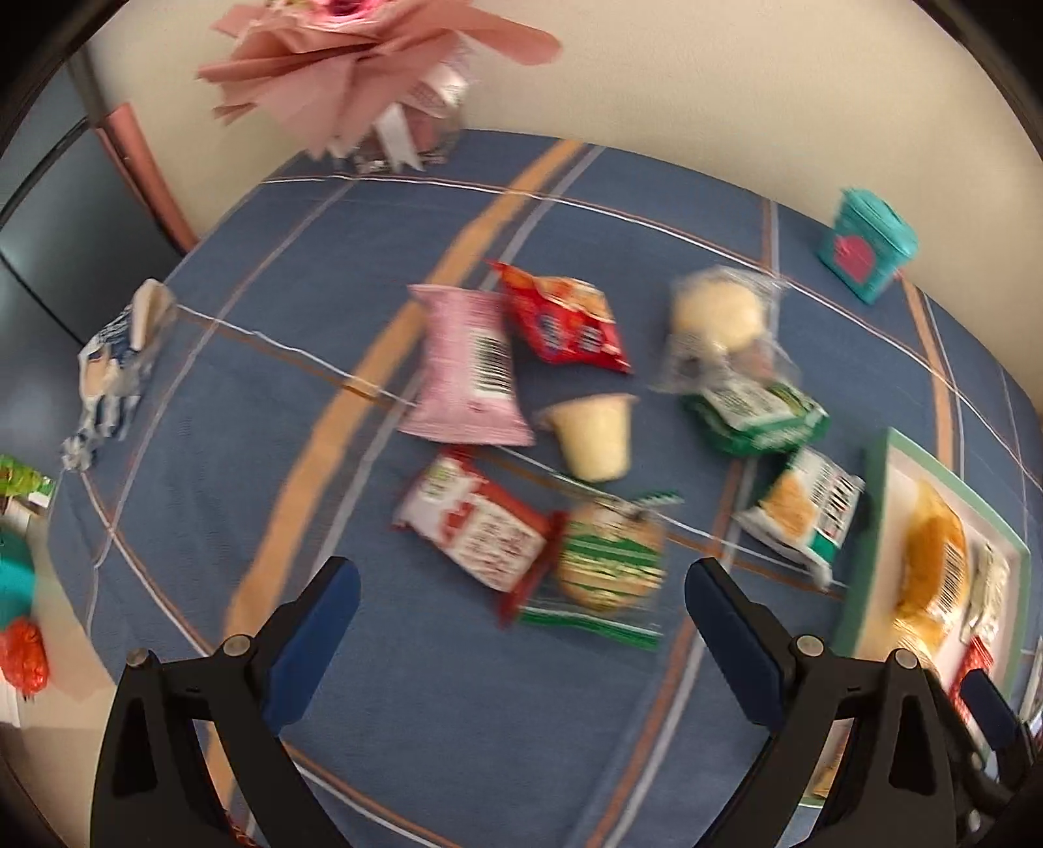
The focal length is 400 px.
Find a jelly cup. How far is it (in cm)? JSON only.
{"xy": [597, 430], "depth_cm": 18.5}
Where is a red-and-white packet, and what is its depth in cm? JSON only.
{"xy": [479, 529], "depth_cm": 17.5}
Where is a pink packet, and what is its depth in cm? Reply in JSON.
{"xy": [467, 364], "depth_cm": 19.5}
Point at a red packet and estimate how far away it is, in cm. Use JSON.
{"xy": [563, 320], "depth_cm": 18.9}
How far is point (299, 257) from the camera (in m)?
0.297
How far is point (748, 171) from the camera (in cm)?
32.4
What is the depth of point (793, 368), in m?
0.224
